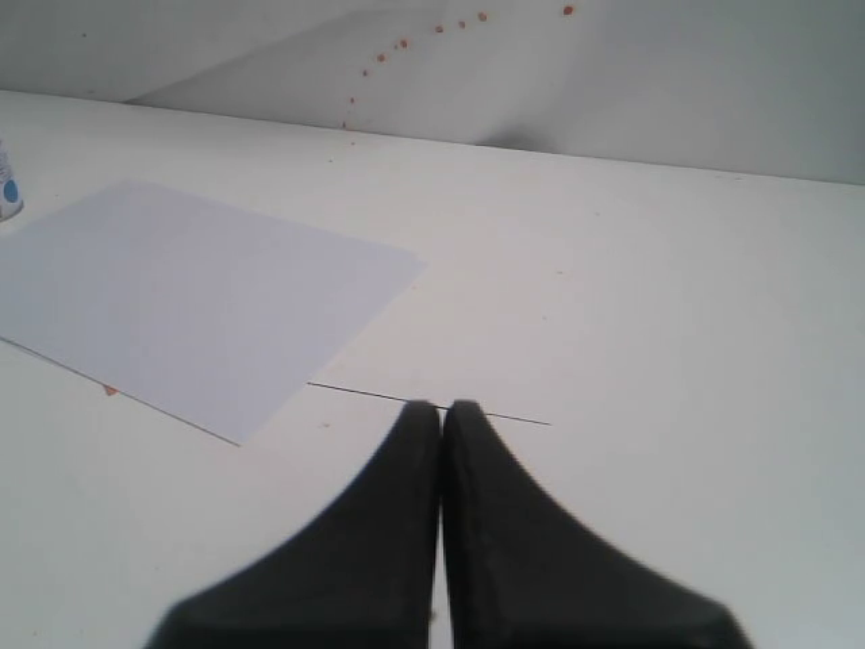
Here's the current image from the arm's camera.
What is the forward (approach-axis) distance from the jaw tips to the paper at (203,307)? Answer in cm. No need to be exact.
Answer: 31
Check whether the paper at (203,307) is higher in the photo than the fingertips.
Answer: yes
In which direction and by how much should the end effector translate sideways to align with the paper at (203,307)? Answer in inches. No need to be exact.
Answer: left 6
